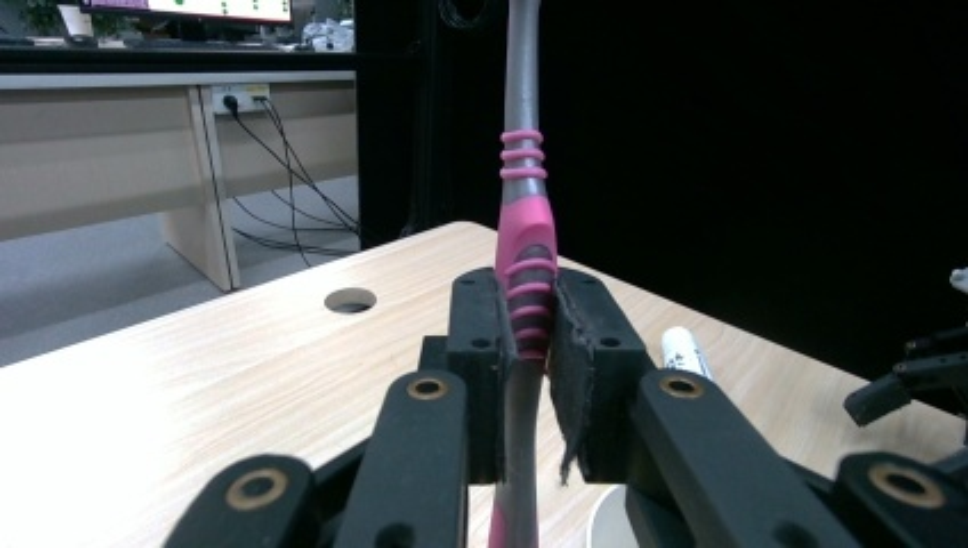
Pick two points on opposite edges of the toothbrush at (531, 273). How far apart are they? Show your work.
Real size ~ 1.2 cm
Opposite edges: (495, 273), (555, 274)
Apparent size = sqrt((555 - 495)**2 + (274 - 273)**2) = 60 px
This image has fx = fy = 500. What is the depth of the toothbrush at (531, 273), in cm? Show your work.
Distance = focal length * real size / apparent size = 500 * 1.2 / 60 = 10.0 cm
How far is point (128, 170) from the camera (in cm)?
134.8
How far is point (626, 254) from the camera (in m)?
0.899
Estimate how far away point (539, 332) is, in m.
0.101
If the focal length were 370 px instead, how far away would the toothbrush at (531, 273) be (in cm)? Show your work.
Distance = focal length * real size / apparent size = 370 * 1.2 / 60 = 7.4 cm
